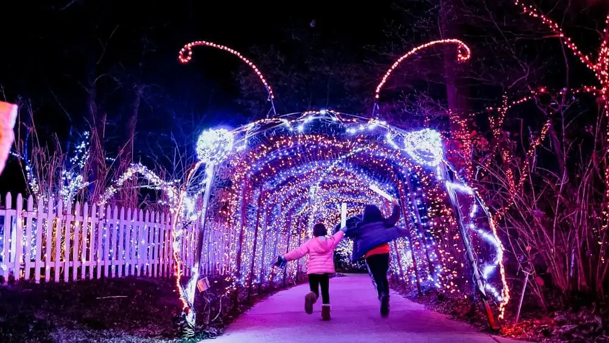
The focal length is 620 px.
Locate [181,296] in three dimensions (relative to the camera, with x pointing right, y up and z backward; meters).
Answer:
(-1.54, -1.56, -7.71)

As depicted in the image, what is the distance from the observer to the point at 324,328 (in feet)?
27.6

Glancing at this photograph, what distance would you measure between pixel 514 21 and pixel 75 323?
9612mm

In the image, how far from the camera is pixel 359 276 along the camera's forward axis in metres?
30.5

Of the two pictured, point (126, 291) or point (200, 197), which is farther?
point (200, 197)

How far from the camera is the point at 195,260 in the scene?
27.2ft

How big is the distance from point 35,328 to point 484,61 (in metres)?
11.3

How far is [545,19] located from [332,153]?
4710mm

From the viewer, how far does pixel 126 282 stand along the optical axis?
9938 mm

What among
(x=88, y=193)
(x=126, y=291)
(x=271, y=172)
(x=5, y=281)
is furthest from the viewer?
(x=88, y=193)

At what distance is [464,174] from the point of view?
9859 mm

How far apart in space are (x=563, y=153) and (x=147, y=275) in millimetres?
7759

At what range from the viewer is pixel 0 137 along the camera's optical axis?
135 inches

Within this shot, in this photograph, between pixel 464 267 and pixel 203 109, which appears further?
pixel 203 109

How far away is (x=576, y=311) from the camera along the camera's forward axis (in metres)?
8.00

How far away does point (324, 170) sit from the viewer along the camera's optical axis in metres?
14.0

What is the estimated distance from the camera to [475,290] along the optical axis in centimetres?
841

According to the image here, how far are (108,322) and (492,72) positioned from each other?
9.59 metres

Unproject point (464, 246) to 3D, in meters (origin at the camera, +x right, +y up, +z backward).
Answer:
(2.09, -0.98, -8.08)

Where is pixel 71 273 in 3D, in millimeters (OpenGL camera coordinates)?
(-3578, -1572, -9469)

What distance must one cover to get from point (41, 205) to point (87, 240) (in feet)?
6.76

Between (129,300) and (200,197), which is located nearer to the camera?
(129,300)

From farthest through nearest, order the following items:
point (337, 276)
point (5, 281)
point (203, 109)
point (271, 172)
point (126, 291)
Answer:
1. point (337, 276)
2. point (203, 109)
3. point (271, 172)
4. point (126, 291)
5. point (5, 281)
